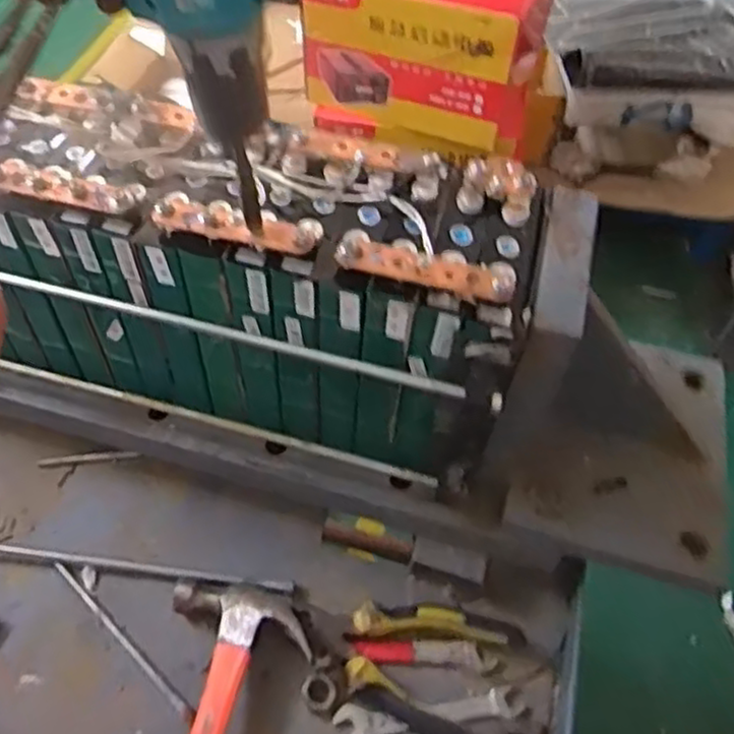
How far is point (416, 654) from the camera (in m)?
0.586
